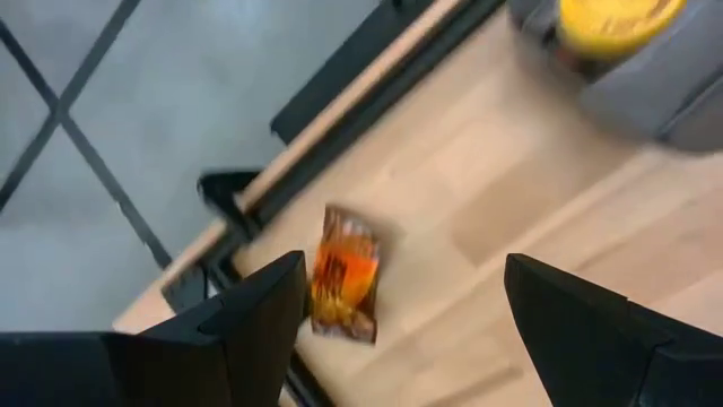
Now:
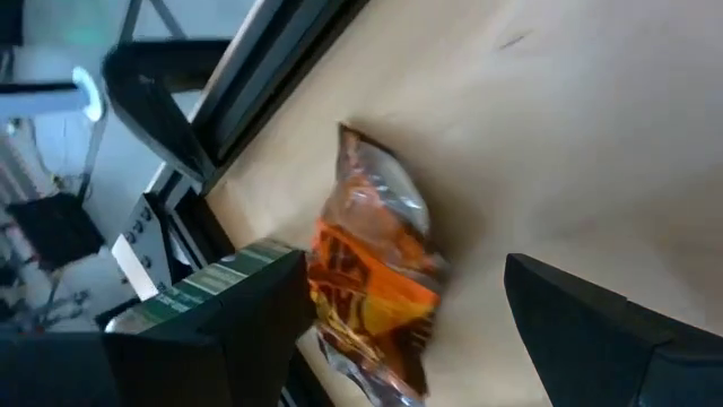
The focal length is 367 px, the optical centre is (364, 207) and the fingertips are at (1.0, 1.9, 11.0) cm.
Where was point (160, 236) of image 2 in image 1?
[202, 284]
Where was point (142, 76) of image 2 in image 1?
[219, 186]
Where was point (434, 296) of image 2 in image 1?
[376, 266]
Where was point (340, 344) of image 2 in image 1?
[327, 320]
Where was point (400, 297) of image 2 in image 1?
[361, 276]
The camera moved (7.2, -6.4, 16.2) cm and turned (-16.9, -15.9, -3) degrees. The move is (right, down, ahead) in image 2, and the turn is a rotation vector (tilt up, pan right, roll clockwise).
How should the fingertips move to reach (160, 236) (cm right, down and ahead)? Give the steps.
Match in image 1: (202, 284)
Lens distortion: small
Without the rotation = (202, 284) rotated by (16.9, 15.9, 3) degrees = (314, 167)
Parallax in x = 314 - 160 = 154 px
Pixels from centre = 314 - 364 = -50 px
Depth = (focal length * move right - pixels from centre * move ahead) / parallax = (367 * 7.2 - (-50) * 16.2) / 154 = (2642.4 - (-810)) / 154 = 3452.4 / 154 = 22.4 cm
Right of the camera ≈ -12.6 cm
Down from the camera ≈ 1.8 cm
From the fingertips = (right, down, depth) - fingertips = (-12.6, 1.8, 22.4) - (1.0, 1.9, 11.0) = (-13.6, -0.1, 11.4) cm
Between the fingers? no
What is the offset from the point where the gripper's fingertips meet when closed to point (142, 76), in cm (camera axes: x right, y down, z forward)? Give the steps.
Match in image 1: (219, 186)
Lens distortion: small
Without the rotation = (219, 186) rotated by (16.9, 15.9, 3) degrees = (327, 72)
Parallax in x = 327 - 142 = 185 px
Pixels from centre = 327 - 364 = -37 px
Depth = (focal length * move right - pixels from centre * move ahead) / parallax = (367 * 7.2 - (-37) * 16.2) / 185 = (2642.4 - (-599.4)) / 185 = 3241.8 / 185 = 17.5 cm
Right of the camera = (x - centre x) * depth / focal length = (142 - 364) * 17.5 / 367 = -10.6 cm
Down from the camera = (y - centre y) * depth / focal length = (76 - 207) * 17.5 / 367 = -6.2 cm
From the fingertips = (right, down, depth) - fingertips = (-10.6, -6.2, 17.5) - (1.0, 1.9, 11.0) = (-11.6, -8.1, 6.5) cm
Between the fingers? no
